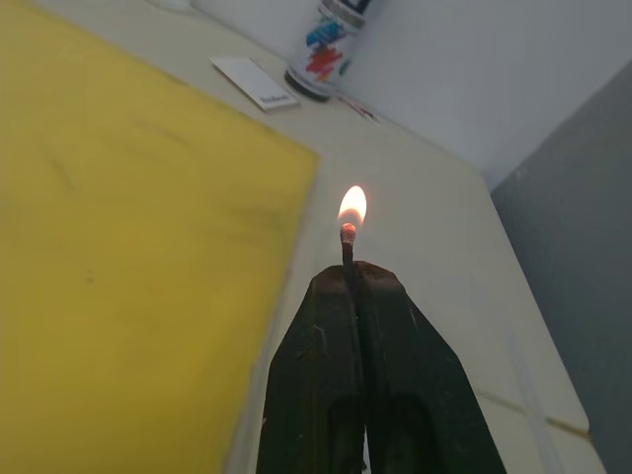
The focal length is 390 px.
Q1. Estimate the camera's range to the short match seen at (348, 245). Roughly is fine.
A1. 0.10 meters

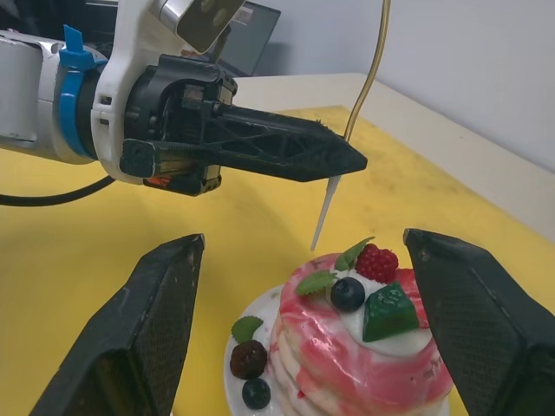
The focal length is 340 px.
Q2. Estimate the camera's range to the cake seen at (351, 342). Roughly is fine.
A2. 0.13 meters

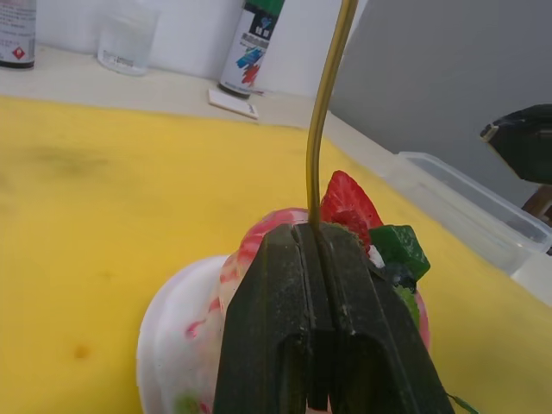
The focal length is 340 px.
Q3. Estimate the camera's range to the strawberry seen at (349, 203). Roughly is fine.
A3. 0.12 meters

